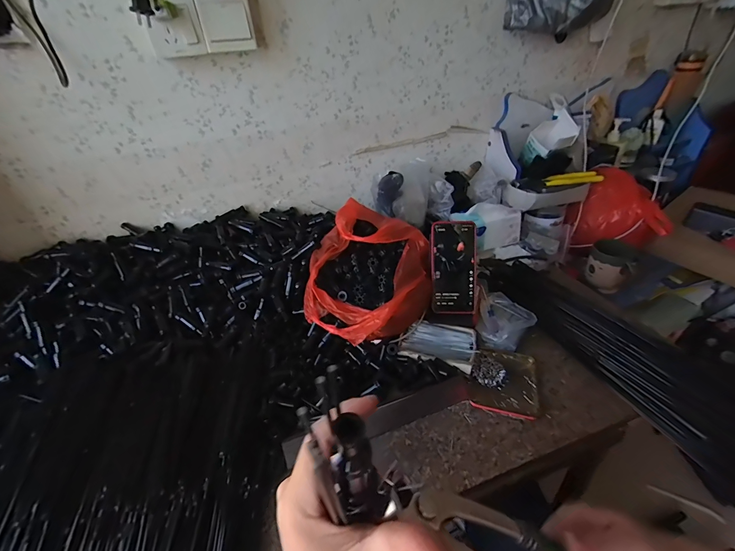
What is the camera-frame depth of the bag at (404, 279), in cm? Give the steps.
Edge pixels: (401, 220), (342, 338)
True size across the view ≈ 24.2 cm
Apparent size = √((401 − 342)² + (338 − 220)²) = 132 px
Focal length ≈ 340 px
Depth = focal length × true size / apparent size = 340 × 24.2 / 132 = 62.3 cm
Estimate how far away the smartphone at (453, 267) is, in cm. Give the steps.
Edge pixels: (453, 220), (453, 313)
True size across the view ≈ 16.6 cm
Apparent size = 313 − 220 = 93 px
Depth = focal length × true size / apparent size = 340 × 16.6 / 93 = 60.7 cm
